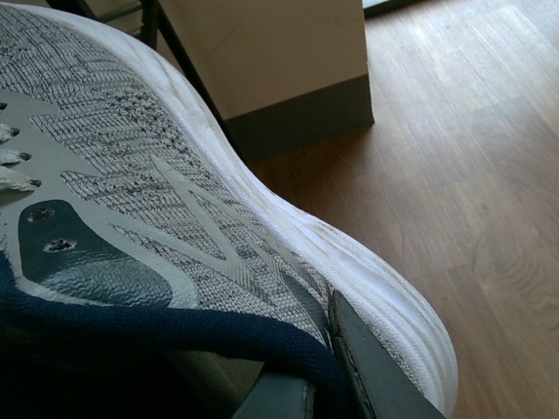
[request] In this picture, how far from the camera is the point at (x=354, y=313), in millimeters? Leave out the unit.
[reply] 88
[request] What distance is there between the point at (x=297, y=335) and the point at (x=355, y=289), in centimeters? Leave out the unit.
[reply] 5.5
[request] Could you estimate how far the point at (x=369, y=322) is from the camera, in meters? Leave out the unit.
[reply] 0.111
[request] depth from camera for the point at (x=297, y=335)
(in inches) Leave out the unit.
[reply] 2.7
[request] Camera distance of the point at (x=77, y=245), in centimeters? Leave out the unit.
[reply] 7.6
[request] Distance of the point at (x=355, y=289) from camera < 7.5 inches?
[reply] yes
